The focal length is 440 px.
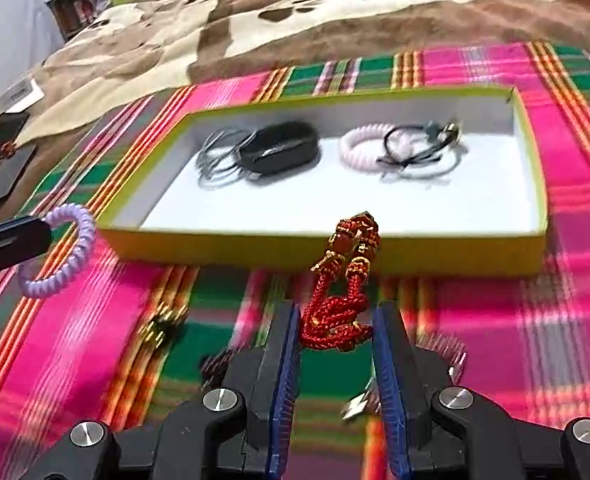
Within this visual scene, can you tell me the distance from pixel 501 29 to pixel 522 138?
400mm

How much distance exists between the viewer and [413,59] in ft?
1.369

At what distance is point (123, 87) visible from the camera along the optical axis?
757mm

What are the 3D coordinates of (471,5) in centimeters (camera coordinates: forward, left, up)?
(65.8, -31.1, 41.8)

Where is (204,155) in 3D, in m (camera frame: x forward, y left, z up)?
(0.363, 0.077, 0.070)

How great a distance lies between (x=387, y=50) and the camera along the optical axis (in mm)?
617

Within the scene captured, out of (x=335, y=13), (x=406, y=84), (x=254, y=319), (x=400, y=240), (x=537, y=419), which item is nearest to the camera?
(x=537, y=419)

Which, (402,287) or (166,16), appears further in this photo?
(166,16)

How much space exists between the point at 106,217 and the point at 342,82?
258mm

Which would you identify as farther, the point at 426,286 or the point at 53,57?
the point at 53,57

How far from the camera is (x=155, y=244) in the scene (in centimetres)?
27.2

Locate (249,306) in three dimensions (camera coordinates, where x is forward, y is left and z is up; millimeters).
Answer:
(243, 26, -37)

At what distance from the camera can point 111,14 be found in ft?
4.455

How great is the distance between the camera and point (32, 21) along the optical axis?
1886 millimetres

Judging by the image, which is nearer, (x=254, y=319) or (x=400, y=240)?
(x=400, y=240)

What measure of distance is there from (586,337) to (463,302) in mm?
65

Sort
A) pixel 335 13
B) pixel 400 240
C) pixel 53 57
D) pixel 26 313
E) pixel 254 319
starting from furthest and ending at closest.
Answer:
pixel 53 57, pixel 335 13, pixel 26 313, pixel 254 319, pixel 400 240

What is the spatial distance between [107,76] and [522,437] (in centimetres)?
91.9

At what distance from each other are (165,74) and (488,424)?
31.66 inches

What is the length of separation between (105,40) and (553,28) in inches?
42.05

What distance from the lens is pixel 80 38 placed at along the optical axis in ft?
3.905

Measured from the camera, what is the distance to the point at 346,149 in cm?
31.0

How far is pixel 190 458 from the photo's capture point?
0.063m
